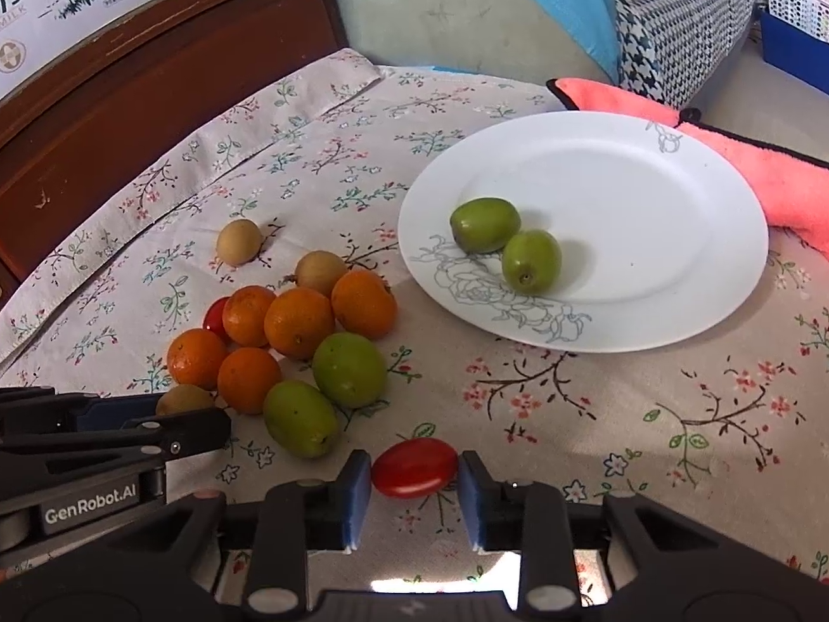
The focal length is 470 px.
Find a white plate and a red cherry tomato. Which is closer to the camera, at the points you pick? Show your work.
White plate: pixel (640, 179), depth ≈ 24.4 cm
Red cherry tomato: pixel (416, 472), depth ≈ 13.9 cm
Comparison: 13.9 < 24.4
Closer to the camera: red cherry tomato
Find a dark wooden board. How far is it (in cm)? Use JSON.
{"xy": [120, 96], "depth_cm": 31.4}
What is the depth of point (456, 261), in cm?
23.0
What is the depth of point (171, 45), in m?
0.325
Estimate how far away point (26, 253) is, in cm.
30.8
